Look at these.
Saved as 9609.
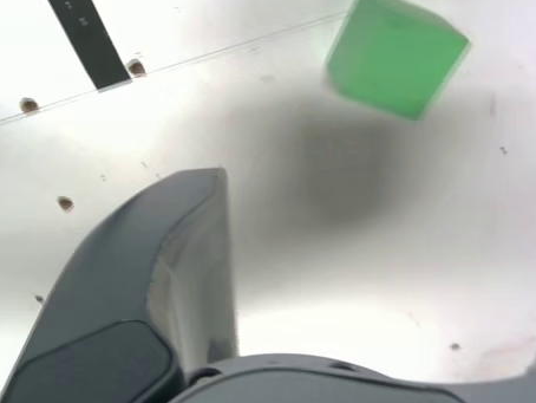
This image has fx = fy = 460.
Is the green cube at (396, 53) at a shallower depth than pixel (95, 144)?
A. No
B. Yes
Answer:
B
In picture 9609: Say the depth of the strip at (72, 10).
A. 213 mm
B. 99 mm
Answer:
A
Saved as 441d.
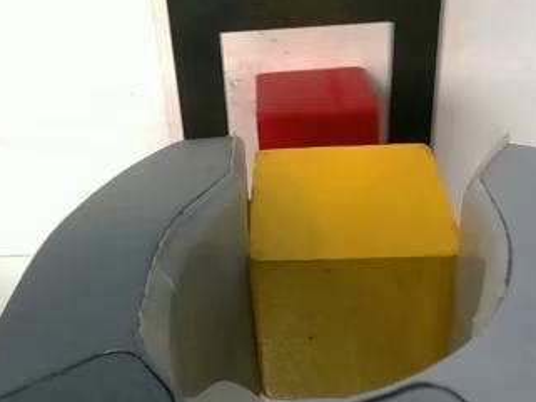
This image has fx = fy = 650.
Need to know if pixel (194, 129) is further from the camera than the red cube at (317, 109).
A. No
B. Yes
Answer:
B
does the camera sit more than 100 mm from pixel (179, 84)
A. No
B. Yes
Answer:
B
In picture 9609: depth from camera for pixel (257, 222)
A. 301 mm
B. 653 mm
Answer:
A
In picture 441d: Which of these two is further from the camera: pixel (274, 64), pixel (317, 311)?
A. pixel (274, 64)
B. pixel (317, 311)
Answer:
A
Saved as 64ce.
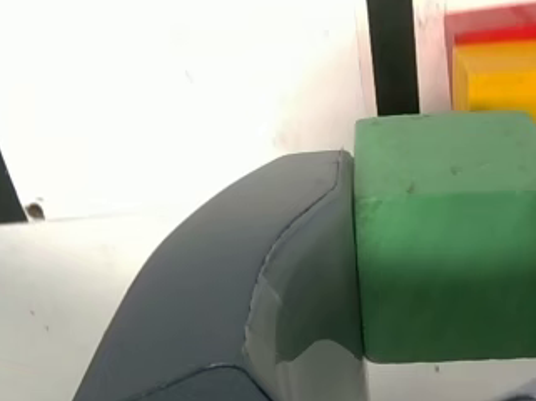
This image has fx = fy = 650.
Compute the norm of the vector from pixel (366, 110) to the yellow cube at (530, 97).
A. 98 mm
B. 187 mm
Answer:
A
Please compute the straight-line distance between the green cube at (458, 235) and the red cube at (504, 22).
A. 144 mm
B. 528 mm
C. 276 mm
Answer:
A
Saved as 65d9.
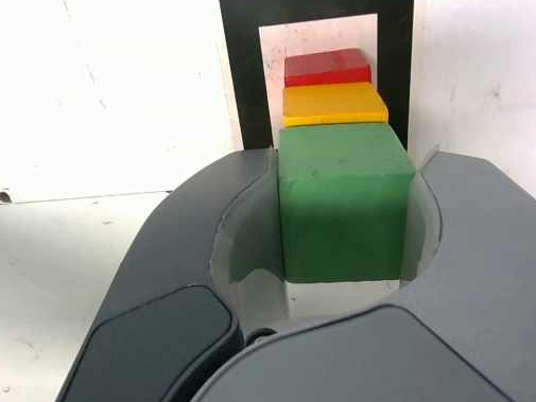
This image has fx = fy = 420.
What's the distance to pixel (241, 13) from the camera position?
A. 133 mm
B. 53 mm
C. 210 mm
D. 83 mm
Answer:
C
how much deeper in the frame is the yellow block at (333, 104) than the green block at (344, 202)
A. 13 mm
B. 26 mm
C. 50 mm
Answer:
C
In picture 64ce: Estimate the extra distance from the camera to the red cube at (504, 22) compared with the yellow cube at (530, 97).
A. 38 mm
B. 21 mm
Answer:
A
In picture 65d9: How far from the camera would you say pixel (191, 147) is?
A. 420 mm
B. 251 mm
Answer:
B
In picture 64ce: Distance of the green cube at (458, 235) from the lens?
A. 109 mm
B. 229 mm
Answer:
A
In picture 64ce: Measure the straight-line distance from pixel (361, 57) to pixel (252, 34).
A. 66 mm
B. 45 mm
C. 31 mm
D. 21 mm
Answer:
B
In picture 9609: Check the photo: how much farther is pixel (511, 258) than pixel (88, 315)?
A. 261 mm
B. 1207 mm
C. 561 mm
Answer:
A
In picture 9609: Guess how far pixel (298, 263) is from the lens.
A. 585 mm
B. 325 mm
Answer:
B
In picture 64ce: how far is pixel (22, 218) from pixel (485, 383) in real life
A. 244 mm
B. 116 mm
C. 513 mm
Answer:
A
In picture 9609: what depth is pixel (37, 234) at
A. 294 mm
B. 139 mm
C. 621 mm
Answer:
A
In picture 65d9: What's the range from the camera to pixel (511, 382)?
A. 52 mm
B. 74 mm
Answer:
A
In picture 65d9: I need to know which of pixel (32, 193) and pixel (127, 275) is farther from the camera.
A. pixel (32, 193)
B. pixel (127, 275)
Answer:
A
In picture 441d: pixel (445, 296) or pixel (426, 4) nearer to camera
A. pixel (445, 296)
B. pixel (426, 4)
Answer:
A
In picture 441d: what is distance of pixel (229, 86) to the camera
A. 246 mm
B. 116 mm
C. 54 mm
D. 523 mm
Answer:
A
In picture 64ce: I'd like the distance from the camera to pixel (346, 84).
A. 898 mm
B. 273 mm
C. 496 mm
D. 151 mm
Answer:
B
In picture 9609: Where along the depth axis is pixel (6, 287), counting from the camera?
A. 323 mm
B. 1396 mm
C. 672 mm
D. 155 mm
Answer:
A
